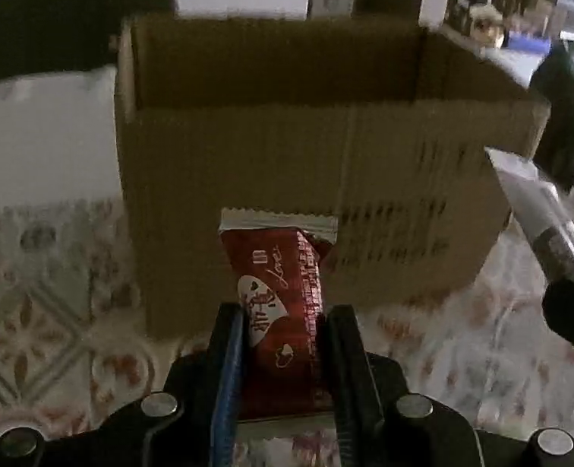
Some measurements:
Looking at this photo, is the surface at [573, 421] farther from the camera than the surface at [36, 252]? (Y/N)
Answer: N
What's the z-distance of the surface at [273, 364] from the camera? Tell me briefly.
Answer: Roughly 0.113 metres.
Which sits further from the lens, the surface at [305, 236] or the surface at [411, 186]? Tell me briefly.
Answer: Farther: the surface at [411, 186]
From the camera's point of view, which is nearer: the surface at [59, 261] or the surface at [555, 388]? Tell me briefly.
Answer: It's the surface at [555, 388].
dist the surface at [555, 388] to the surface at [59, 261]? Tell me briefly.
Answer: Approximately 0.356 metres.
